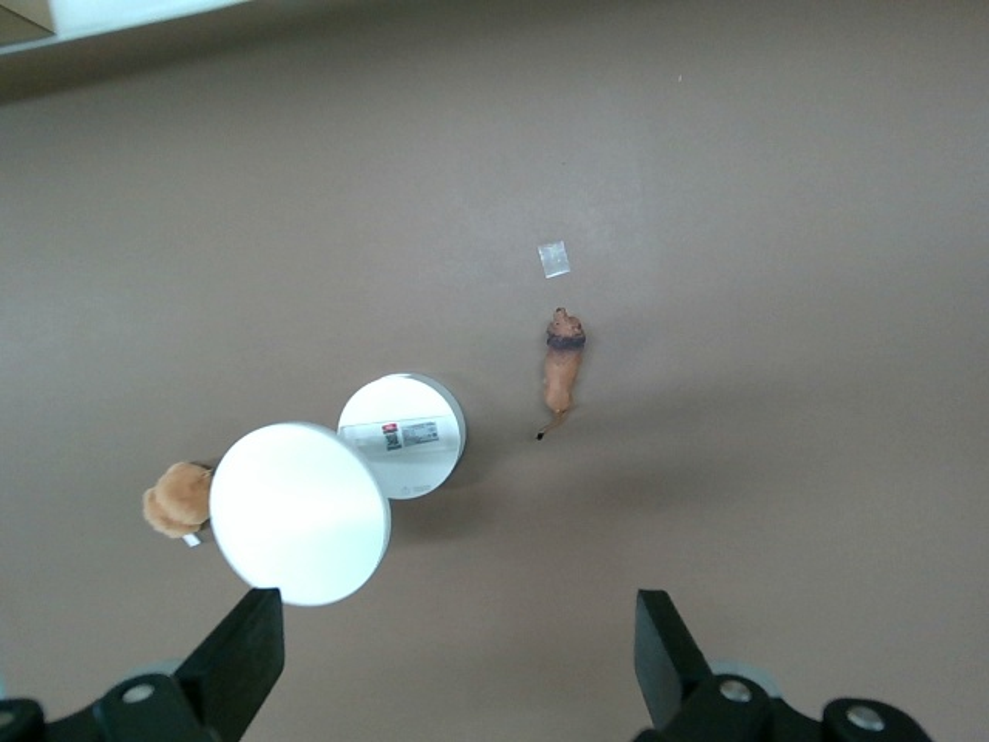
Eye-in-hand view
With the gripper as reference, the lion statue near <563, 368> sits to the right.
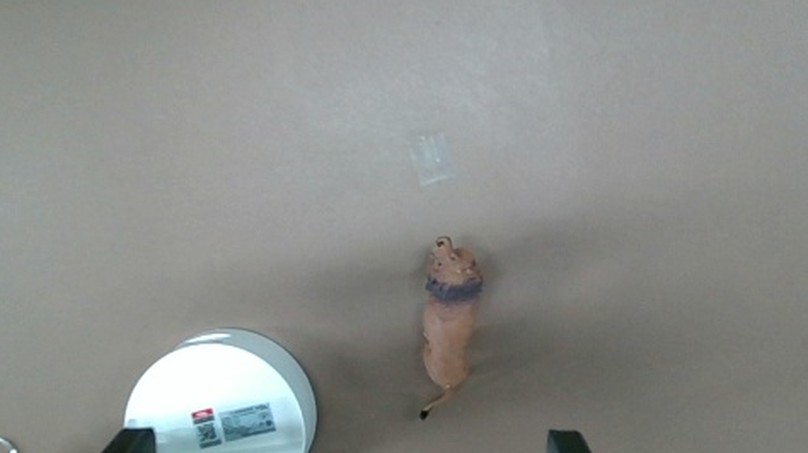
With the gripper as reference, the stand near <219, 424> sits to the left.
